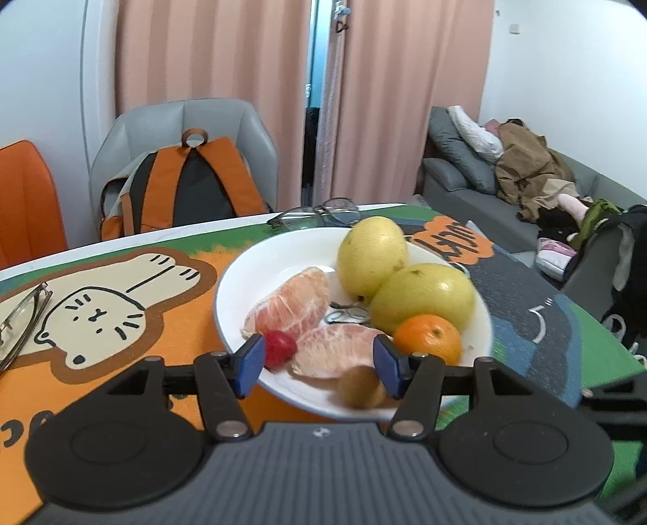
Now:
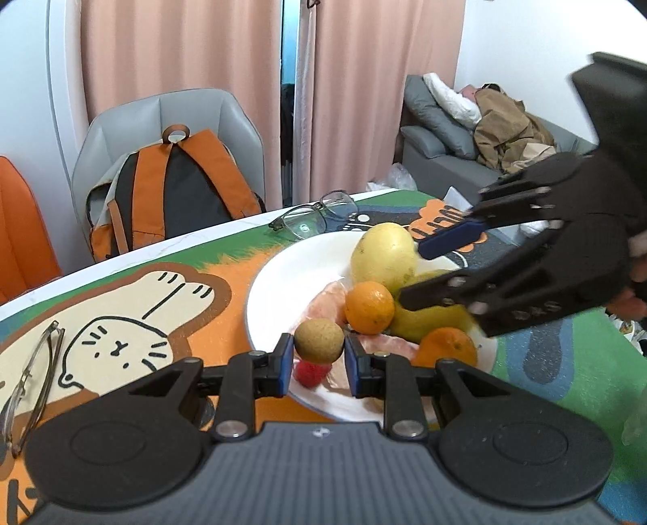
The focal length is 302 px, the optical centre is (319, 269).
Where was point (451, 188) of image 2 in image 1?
[469, 221]
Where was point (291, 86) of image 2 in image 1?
[317, 109]
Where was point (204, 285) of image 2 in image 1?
[192, 269]
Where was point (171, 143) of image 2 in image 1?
[189, 147]
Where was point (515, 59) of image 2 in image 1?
[539, 94]
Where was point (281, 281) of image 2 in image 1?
[263, 265]
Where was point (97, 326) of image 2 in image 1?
[83, 294]
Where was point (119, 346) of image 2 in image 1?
[98, 313]
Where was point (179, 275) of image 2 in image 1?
[171, 258]
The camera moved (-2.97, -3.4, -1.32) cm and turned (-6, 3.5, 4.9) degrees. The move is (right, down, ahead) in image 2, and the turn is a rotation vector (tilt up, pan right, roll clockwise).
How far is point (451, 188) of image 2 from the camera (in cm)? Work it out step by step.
Same point in image 1: (469, 221)
Lens distortion: too large to triangulate
Estimated depth ≈ 162.7 cm
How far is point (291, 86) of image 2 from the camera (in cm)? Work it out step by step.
Same point in image 1: (317, 109)
Lens distortion: too large to triangulate
Estimated depth ≈ 138.8 cm
